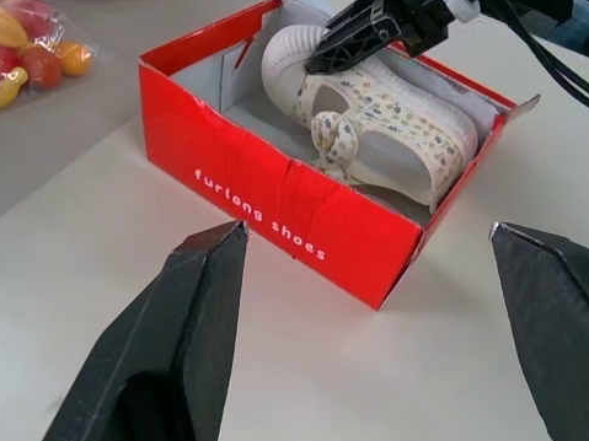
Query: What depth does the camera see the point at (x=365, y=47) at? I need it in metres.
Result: 0.301 m
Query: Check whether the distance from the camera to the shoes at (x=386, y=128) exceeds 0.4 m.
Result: No
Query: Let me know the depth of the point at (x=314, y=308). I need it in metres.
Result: 0.297 m
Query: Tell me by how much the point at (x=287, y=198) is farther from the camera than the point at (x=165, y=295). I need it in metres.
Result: 0.212 m
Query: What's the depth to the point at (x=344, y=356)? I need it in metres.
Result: 0.282 m
